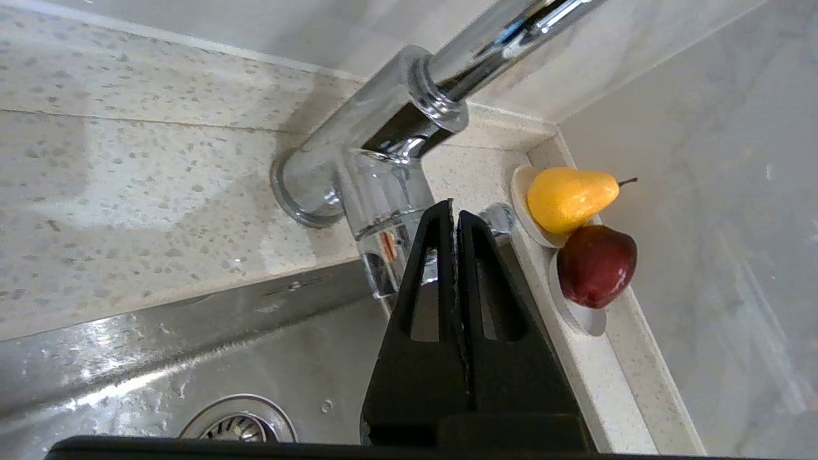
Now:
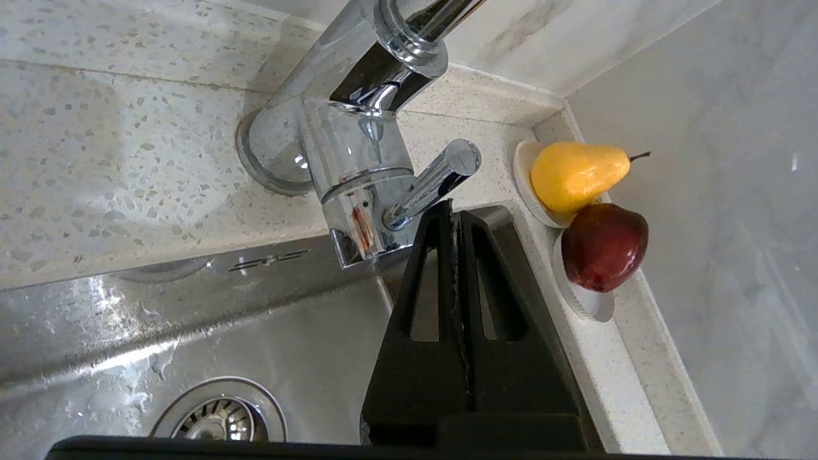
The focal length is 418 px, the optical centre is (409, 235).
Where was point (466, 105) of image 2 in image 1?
[469, 135]
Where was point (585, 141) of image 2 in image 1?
[577, 166]
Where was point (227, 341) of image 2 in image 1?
[240, 360]
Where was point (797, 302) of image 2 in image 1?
[772, 316]
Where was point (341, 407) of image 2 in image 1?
[349, 421]
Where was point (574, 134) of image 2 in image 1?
[566, 159]
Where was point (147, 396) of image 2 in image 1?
[167, 414]
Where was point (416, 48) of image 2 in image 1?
[443, 107]
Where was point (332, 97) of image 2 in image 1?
[365, 146]
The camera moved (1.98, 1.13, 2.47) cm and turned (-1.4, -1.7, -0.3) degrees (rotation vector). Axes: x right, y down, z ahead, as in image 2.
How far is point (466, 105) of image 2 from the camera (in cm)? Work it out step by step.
In image 1: (469, 135)
Lens distortion: small
Without the rotation = (469, 135) rotated by (1.4, 1.7, 0.3) degrees = (483, 124)
Disparity in y = 124 - 105 = 19 px
Pixels from centre = 124 - 235 = -111 px
Depth = (focal length × move down - pixels from centre × move ahead) / disparity = (418 × 1.13 - (-111) × 2.47) / 19 = (472.34 - (-274.17)) / 19 = 746.51 / 19 = 39.3 cm
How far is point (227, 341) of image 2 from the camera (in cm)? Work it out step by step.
In image 1: (240, 360)
Lens distortion: small
Without the rotation = (240, 360) rotated by (1.4, 1.7, 0.3) degrees = (255, 347)
Disparity in x = 255 - 227 = 28 px
Pixels from centre = 255 - 409 = -154 px
Depth = (focal length × move right - pixels from centre × move ahead) / disparity = (418 × 1.98 - (-154) × 2.47) / 28 = (827.64 - (-380.38)) / 28 = 1208.02 / 28 = 43.1 cm
